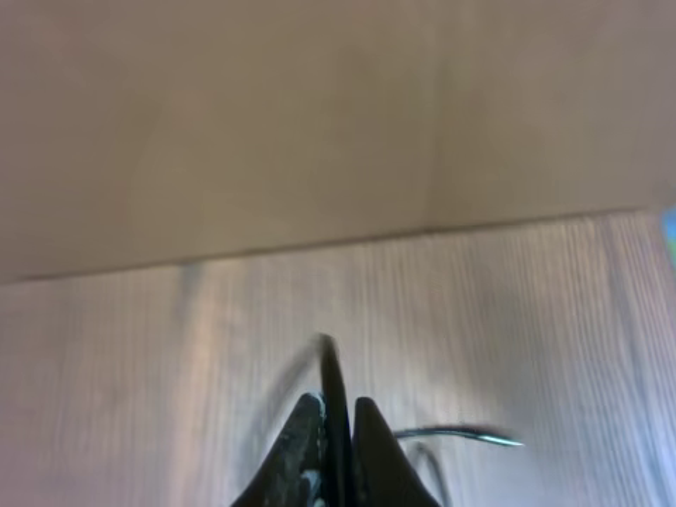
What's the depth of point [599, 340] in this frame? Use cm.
35.5
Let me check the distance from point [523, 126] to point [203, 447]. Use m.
0.345
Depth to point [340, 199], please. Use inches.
11.9
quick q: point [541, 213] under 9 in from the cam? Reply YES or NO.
NO
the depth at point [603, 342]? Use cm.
35.4
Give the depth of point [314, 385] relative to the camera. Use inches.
15.1
